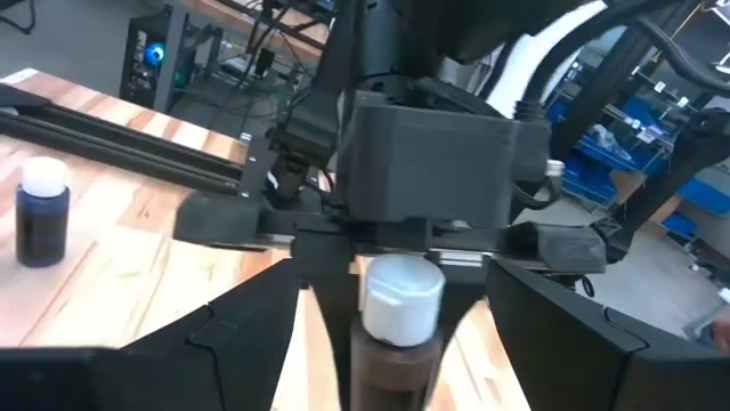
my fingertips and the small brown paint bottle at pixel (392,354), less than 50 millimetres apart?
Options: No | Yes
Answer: Yes
